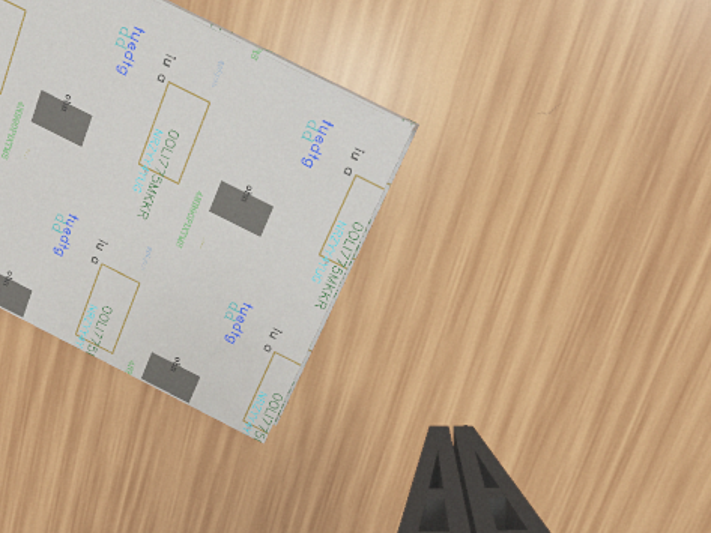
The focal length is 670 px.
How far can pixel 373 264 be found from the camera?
0.740 feet

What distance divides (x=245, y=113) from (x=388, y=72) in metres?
0.046

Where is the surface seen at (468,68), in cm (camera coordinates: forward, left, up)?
(20.5, -3.5, 6.1)

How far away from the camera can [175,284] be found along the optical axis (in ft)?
0.739

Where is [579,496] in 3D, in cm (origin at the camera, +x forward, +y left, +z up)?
(22.9, -7.7, -7.9)

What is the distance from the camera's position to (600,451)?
0.734ft

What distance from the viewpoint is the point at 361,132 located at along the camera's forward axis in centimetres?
20.2

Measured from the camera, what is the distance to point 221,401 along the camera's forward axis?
0.232 meters

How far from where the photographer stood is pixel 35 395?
26.3cm

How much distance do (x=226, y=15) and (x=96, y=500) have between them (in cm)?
18.8

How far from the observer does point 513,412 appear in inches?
8.94

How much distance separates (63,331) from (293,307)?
8.2 centimetres

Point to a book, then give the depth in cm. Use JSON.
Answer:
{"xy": [134, 168], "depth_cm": 21.9}

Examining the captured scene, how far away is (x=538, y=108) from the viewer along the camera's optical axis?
8.02 inches
